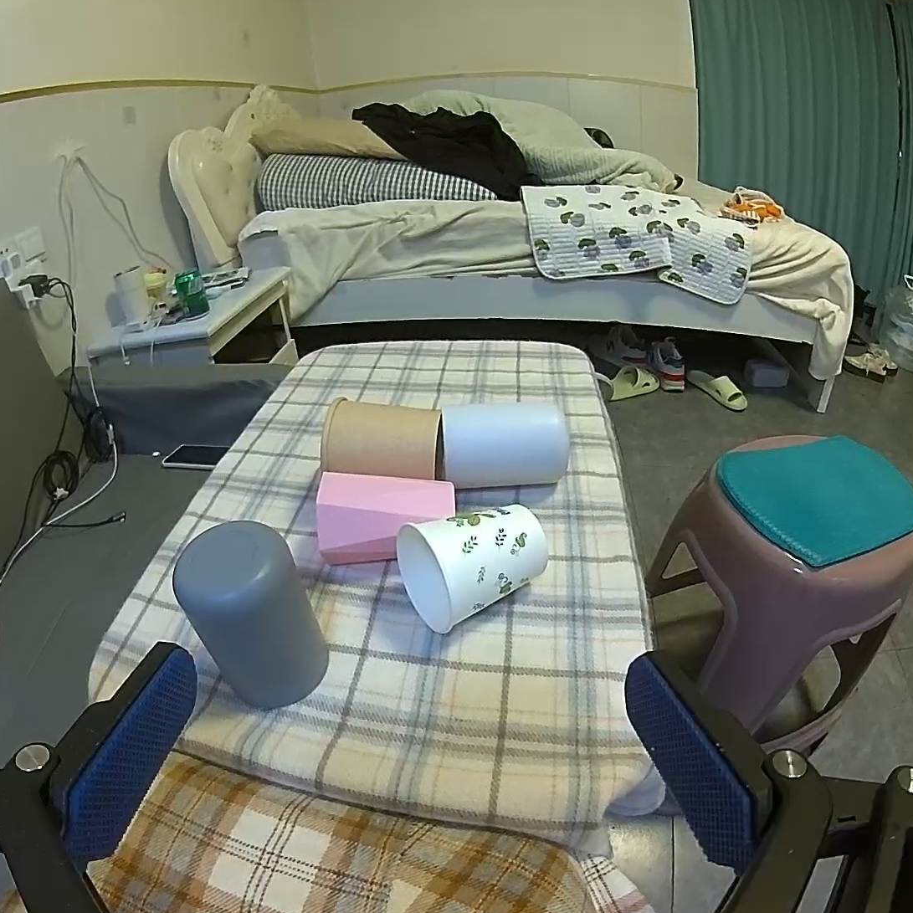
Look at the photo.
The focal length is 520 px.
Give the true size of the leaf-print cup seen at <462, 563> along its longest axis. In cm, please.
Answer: Approximately 9.9 cm.
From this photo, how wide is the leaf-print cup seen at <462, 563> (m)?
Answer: roughly 0.059 m
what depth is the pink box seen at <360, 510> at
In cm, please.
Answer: Looks like 35.0 cm.
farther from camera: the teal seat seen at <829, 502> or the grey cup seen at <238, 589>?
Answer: Farther: the teal seat
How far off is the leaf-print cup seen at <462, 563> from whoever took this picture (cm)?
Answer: About 29.7 cm from the camera.
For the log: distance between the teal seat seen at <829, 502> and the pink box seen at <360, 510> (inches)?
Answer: About 19.8 in.
